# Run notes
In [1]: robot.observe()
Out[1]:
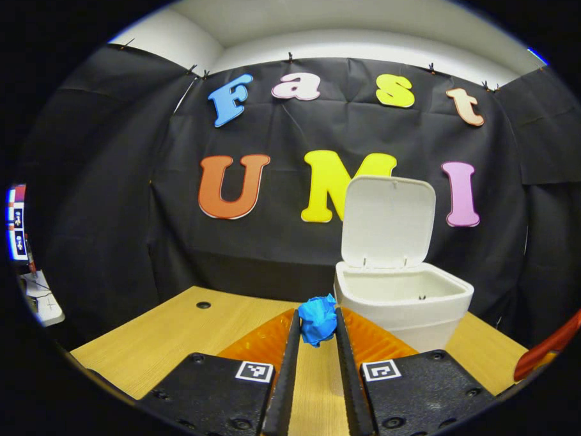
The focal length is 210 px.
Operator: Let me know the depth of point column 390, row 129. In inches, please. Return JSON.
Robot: {"value_in": 27.1}
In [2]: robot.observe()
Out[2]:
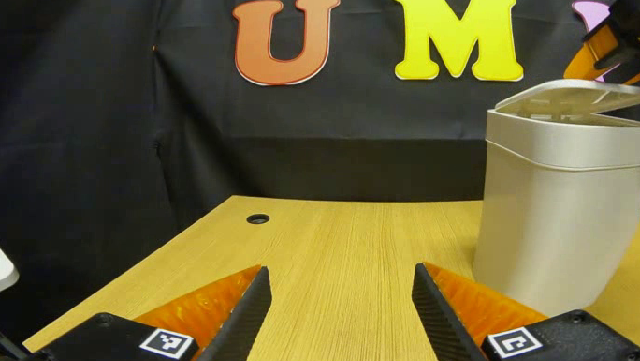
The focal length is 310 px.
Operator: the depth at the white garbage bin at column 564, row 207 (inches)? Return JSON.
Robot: {"value_in": 8.0}
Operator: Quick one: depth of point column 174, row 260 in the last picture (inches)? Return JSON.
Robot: {"value_in": 18.1}
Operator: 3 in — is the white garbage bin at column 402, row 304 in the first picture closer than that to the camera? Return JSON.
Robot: {"value": false}
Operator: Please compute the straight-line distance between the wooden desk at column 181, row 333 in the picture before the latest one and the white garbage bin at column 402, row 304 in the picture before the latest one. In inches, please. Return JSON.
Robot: {"value_in": 21.2}
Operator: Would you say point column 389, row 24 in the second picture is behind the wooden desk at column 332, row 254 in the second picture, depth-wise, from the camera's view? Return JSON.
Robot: {"value": true}
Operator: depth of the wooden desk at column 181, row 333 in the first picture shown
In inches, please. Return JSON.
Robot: {"value_in": 16.1}
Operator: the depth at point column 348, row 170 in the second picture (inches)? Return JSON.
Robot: {"value_in": 29.5}
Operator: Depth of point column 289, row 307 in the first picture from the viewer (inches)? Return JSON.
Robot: {"value_in": 26.2}
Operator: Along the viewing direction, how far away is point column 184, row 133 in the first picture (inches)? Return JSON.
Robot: {"value_in": 30.4}
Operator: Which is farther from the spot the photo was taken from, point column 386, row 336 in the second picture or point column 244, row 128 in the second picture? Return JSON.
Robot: {"value": "point column 244, row 128 in the second picture"}
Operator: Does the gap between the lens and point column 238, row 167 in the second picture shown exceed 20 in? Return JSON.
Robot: {"value": true}
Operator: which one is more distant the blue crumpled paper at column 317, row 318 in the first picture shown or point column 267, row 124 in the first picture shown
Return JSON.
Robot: {"value": "point column 267, row 124 in the first picture shown"}
